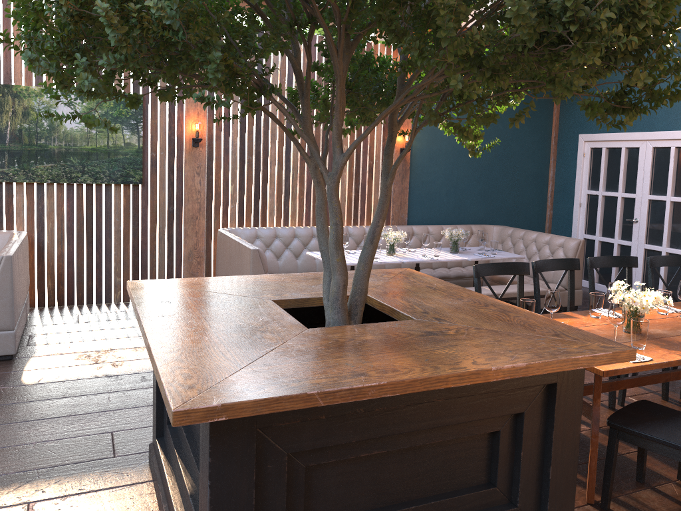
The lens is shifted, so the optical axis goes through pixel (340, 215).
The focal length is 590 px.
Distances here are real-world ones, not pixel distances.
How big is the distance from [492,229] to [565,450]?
6.18 meters

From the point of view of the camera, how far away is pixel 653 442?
9.16 ft

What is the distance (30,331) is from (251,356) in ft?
14.2

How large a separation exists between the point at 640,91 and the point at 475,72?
2.15 feet

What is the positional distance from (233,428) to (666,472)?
2784 millimetres

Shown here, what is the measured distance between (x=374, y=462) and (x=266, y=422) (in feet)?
1.78

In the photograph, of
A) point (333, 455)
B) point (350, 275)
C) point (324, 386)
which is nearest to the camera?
point (324, 386)

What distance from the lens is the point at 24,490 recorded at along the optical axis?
294cm

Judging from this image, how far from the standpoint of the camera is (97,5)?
210cm

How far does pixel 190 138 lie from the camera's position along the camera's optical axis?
22.3 feet

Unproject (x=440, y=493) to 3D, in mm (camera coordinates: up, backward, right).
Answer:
(-1087, -2306, 392)

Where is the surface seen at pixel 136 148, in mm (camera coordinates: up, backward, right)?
(743, -6518, -2258)

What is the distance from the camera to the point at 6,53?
599 cm

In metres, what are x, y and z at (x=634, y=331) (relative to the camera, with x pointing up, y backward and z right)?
(-0.63, -3.20, 1.60)

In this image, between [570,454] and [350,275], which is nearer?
[570,454]

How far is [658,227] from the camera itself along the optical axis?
749 cm

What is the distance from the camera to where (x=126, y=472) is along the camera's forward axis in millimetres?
3135

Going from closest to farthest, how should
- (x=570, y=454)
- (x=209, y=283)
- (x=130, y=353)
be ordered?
(x=570, y=454)
(x=209, y=283)
(x=130, y=353)

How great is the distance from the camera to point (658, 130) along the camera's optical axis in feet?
24.4

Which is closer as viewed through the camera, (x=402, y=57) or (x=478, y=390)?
(x=478, y=390)

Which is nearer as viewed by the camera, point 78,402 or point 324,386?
point 324,386

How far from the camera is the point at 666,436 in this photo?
2765 millimetres

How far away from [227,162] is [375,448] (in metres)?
5.32
